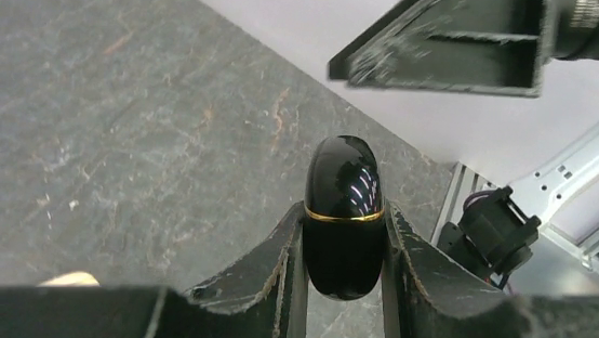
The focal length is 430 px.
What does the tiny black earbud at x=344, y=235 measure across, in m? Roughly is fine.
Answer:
0.02 m.
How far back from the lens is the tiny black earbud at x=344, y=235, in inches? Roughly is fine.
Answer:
5 in.
